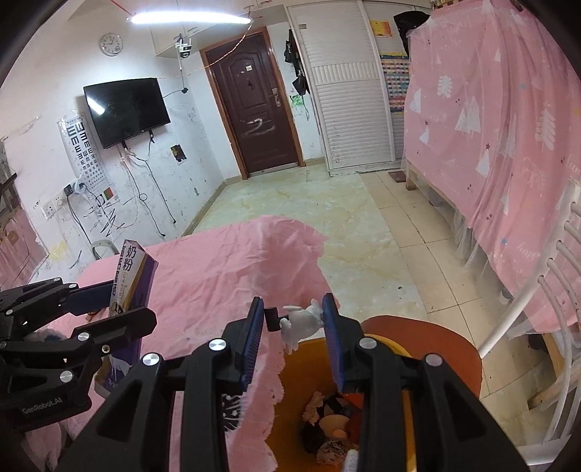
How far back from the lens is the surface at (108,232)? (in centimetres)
111.8 cm

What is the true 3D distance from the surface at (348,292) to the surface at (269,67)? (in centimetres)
275.1 cm

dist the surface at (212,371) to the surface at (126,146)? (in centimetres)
195.4 cm

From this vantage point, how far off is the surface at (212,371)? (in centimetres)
6.5 cm

